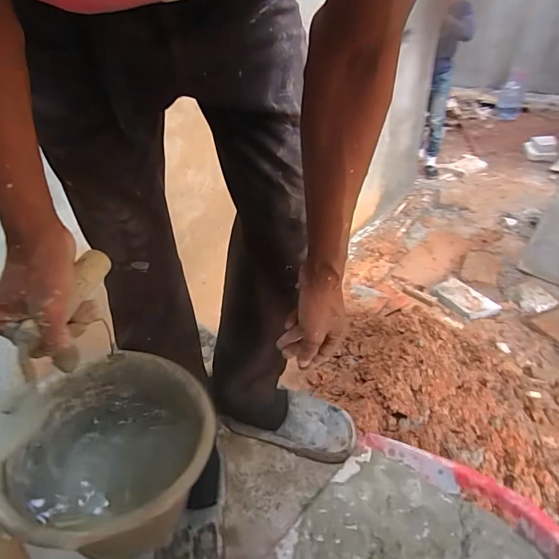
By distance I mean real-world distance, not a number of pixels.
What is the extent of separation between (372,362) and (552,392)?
40.45 inches

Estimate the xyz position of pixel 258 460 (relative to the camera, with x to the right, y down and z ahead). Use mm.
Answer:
(-49, 375, 881)

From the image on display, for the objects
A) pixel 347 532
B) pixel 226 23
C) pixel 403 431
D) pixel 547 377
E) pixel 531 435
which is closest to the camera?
pixel 226 23

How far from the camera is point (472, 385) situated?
6.660 ft

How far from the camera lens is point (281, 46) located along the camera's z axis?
0.505 metres

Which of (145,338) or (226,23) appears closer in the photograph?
(226,23)

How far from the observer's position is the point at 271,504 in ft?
2.681

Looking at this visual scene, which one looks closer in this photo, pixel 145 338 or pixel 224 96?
pixel 224 96

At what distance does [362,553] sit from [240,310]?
433 mm

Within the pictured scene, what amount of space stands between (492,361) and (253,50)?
231.9 cm

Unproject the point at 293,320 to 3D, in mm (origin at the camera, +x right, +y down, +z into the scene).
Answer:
(20, 60, 626)

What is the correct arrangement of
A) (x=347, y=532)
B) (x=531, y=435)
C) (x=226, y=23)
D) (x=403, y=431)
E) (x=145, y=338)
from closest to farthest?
(x=226, y=23), (x=145, y=338), (x=347, y=532), (x=403, y=431), (x=531, y=435)

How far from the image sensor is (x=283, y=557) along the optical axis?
702 millimetres

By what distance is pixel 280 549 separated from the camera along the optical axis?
710 millimetres

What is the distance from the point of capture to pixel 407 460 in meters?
0.800

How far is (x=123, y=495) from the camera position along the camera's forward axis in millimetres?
484

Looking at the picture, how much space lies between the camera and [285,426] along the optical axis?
84.8 cm

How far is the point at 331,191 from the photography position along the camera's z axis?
44.5 centimetres

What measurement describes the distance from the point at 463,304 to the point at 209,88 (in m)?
2.590

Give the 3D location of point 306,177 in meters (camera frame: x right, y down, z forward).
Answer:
(0.030, -0.119, 0.460)

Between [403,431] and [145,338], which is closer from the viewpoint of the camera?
[145,338]

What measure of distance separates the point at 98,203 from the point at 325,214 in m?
0.287

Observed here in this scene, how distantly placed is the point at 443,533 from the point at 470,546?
39mm
